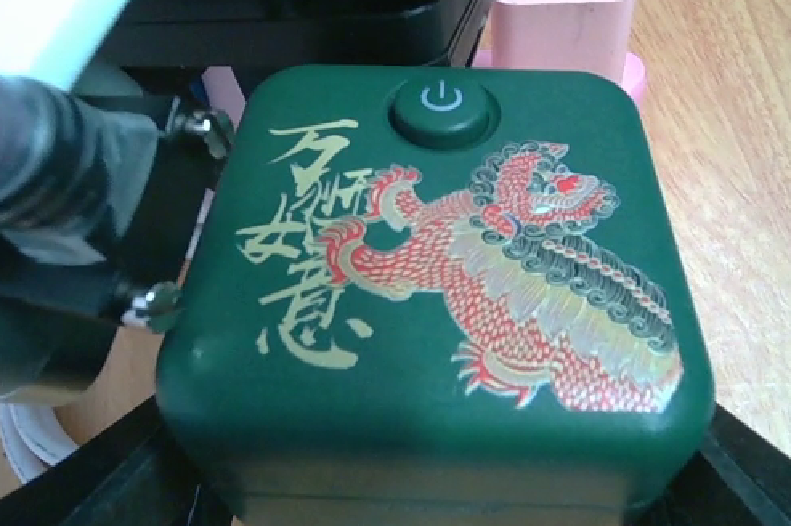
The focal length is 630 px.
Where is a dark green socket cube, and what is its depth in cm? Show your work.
Position in the image: (432, 356)
Edge pixels: (180, 316), (695, 316)
Size in the image = 695 - 180 = 515 px
Physical size ≈ 5.3 cm
Depth = focal length × physical size / size in the image = 630 × 5.3 / 515 = 6.5 cm
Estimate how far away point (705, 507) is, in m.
0.07
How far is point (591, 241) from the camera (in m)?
0.07
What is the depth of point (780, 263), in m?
0.22
